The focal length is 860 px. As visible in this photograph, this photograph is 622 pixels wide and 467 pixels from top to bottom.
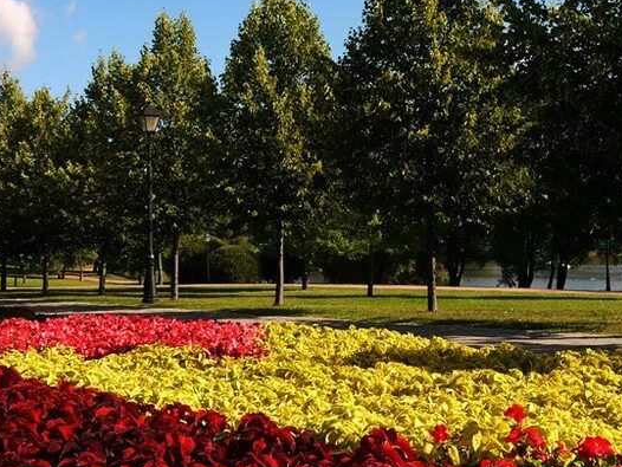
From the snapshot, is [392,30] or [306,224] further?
[306,224]

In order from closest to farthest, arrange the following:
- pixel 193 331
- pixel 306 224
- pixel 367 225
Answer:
pixel 193 331, pixel 306 224, pixel 367 225

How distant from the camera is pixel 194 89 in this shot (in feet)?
98.7

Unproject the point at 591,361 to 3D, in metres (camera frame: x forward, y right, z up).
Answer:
(7.89, 2.57, -1.17)

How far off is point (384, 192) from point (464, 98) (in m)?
2.79

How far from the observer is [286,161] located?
22.9 m

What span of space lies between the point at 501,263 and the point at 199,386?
159 ft

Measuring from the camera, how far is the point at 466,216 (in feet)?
64.8

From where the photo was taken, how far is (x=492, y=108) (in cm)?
1970

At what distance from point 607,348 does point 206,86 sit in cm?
1787

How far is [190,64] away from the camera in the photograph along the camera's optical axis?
31.8 metres

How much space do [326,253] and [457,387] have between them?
3206cm

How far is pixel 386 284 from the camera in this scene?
44.7m

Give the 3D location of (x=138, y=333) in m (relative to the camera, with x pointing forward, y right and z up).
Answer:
(10.63, -2.09, -1.22)

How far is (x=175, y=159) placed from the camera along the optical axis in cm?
2865

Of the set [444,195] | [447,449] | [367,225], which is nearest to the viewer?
[447,449]

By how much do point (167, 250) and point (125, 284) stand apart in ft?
50.4

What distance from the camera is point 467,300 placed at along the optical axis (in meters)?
26.2

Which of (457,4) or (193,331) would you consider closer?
(193,331)

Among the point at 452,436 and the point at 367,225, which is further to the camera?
the point at 367,225

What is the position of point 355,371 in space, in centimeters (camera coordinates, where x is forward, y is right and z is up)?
(734, 38, -117)

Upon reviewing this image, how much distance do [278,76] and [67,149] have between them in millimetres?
14621

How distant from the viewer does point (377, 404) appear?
5741 mm
